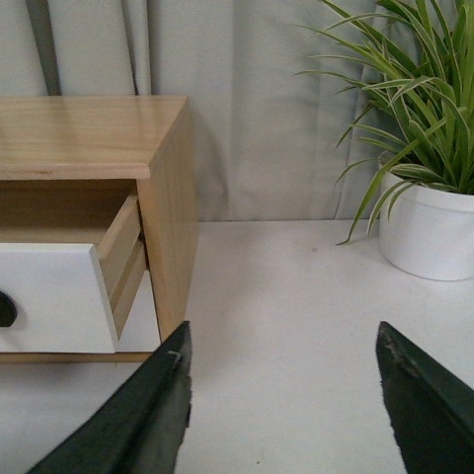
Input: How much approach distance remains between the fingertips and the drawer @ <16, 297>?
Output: ~9.9 cm
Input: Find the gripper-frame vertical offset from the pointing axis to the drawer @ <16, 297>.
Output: down 6.8 cm
